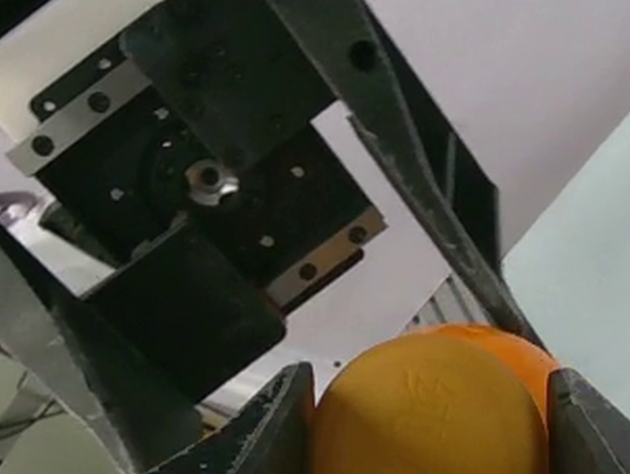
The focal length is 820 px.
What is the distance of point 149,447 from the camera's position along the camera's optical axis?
8.38 inches

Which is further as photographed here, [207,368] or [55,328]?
[207,368]

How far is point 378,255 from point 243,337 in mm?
626

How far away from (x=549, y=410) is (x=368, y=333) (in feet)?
2.596

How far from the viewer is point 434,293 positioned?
35.44 inches

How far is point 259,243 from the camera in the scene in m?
0.266

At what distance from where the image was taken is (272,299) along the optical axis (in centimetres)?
26.6

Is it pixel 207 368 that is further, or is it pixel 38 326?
pixel 207 368

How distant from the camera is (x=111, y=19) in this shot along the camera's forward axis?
0.792 feet

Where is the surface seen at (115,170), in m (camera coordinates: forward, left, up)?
(0.255, 0.058, 0.019)

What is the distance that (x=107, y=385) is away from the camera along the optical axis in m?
0.217

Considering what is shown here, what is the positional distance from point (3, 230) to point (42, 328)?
30 mm

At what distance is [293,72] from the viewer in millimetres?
236

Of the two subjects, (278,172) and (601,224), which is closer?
(278,172)

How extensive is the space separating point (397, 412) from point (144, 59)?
140 mm

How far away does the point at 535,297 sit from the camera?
746 millimetres

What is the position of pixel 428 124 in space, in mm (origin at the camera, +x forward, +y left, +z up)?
(234, -33, 32)

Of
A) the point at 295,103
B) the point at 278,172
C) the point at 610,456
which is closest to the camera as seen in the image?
the point at 610,456

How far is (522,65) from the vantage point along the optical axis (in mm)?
809

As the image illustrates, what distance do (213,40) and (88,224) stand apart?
0.068 meters

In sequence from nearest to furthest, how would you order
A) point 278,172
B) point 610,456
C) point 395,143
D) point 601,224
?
point 610,456 < point 395,143 < point 278,172 < point 601,224

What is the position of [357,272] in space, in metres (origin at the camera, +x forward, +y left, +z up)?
(0.884, -0.047, -0.039)

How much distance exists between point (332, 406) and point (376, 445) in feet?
0.034
